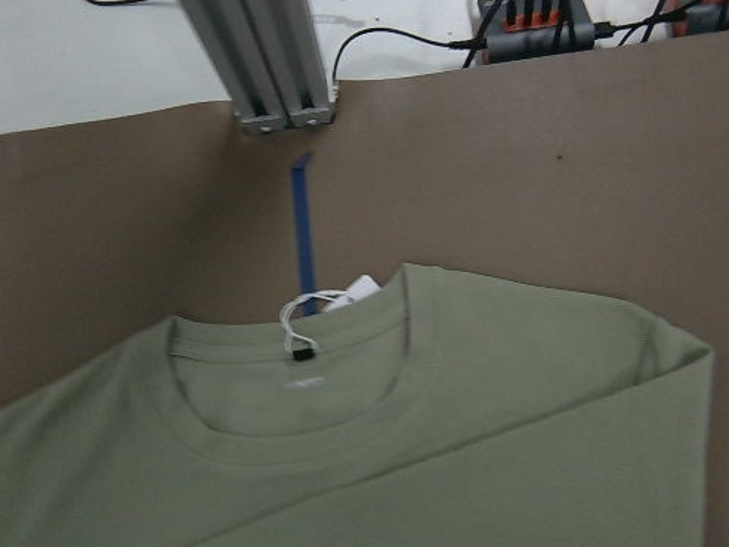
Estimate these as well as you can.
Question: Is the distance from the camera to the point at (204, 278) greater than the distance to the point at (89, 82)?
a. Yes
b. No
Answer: b

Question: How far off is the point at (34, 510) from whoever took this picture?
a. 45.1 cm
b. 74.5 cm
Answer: a

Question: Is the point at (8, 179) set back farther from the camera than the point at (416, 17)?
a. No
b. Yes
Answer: a

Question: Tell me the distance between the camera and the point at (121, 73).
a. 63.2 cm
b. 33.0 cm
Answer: a

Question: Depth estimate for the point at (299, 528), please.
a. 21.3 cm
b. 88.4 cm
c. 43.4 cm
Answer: c

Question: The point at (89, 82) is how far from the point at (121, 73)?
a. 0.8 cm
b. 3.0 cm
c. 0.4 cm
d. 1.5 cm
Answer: b

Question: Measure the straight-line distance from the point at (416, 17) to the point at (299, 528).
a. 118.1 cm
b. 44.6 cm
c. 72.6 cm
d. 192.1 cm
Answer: b

